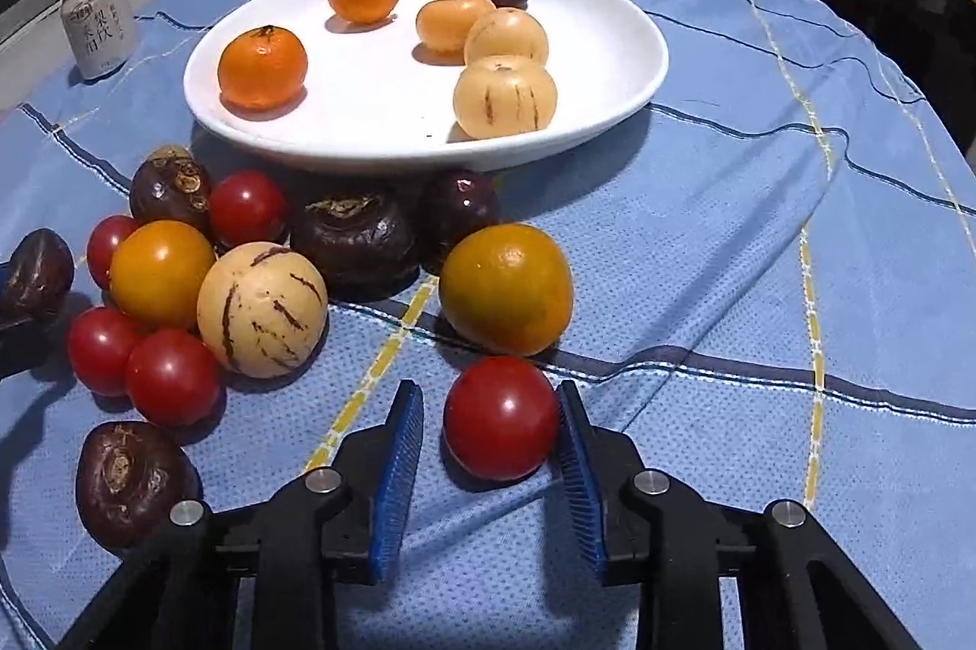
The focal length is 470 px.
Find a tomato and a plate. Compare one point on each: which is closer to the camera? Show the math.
Tomato: at (500, 416), depth ≈ 10.2 cm
Plate: at (600, 38), depth ≈ 24.6 cm
Depths: 10.2 < 24.6
Answer: tomato
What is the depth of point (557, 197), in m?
0.183
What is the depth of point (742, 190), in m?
0.186
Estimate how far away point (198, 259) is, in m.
0.125
